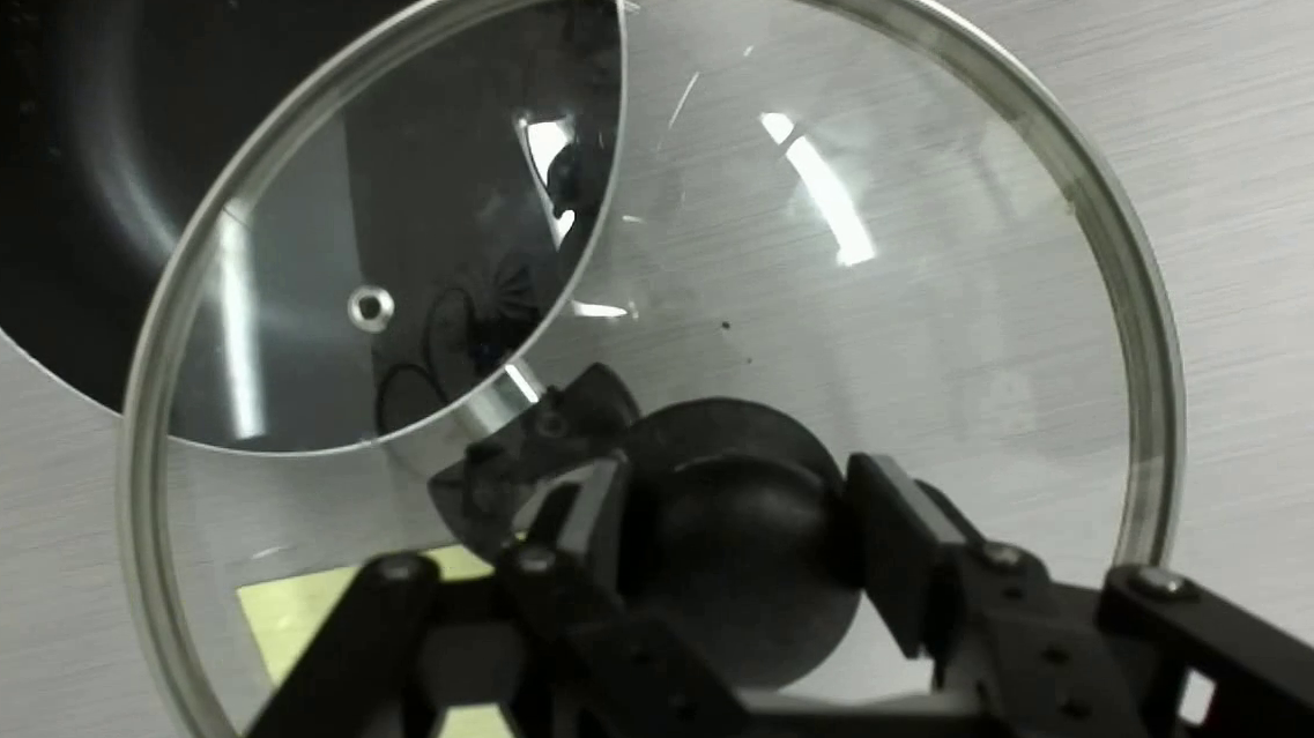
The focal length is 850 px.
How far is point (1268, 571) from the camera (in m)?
0.410
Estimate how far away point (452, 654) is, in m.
0.112
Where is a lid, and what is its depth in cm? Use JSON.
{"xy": [756, 198], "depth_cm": 37.5}
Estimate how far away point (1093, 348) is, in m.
0.382
